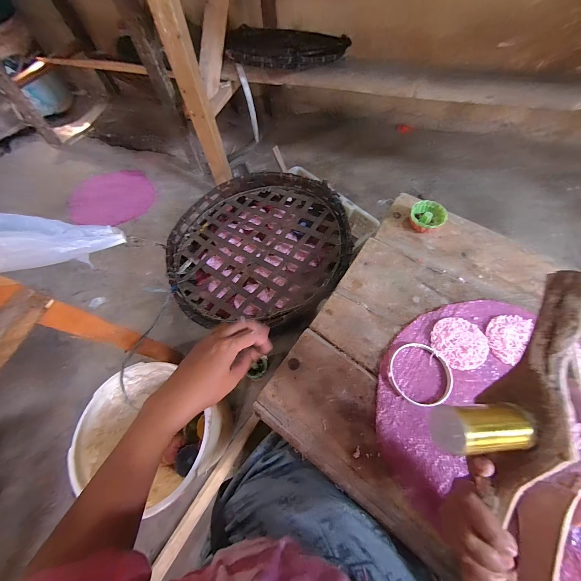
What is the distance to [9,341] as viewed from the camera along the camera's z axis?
32.3 centimetres

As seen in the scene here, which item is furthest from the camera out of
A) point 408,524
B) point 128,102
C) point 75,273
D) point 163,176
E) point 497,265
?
point 128,102

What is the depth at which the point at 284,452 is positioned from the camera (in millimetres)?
432

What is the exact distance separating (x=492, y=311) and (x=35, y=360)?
114.7cm

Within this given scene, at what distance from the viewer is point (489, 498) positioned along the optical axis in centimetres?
23.3

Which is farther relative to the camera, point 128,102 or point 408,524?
point 128,102

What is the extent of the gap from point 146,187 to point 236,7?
0.81 m

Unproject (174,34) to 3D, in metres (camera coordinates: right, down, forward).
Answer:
(-0.263, -0.581, 0.591)

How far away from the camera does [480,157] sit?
108.6 centimetres

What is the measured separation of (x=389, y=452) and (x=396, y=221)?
0.40 m

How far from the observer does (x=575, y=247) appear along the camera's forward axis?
845 mm

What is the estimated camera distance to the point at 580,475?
21.7 cm

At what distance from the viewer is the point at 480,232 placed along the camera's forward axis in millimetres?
505

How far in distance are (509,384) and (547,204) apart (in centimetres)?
111.5

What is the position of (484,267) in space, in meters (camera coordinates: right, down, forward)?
(0.347, -0.041, 0.466)

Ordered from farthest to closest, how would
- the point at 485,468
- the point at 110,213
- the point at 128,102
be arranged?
1. the point at 128,102
2. the point at 110,213
3. the point at 485,468

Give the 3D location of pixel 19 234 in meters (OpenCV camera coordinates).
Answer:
(-0.283, -0.058, 0.272)

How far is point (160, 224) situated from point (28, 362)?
593 millimetres

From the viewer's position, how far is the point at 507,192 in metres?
1.01

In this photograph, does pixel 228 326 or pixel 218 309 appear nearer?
pixel 228 326

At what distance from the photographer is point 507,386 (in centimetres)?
23.1

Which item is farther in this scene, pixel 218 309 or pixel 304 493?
pixel 218 309

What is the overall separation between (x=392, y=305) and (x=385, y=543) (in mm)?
316
